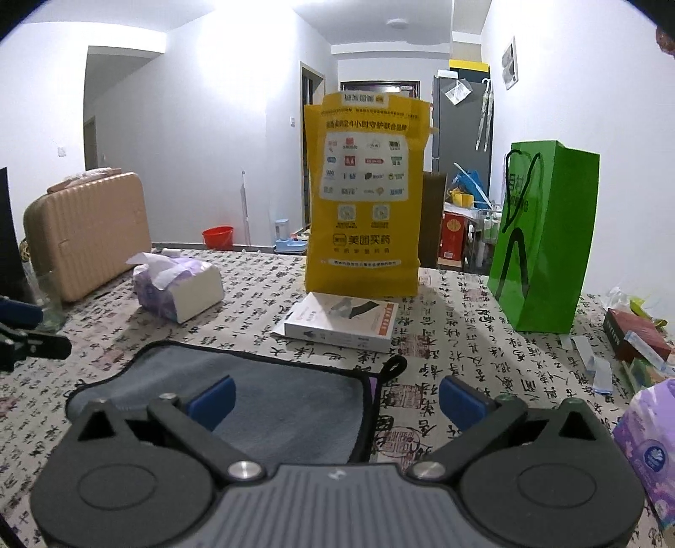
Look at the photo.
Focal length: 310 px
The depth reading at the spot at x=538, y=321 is 15 inches.
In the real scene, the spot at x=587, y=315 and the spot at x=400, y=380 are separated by 16 inches, point to point.
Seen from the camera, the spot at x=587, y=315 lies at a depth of 17 inches.
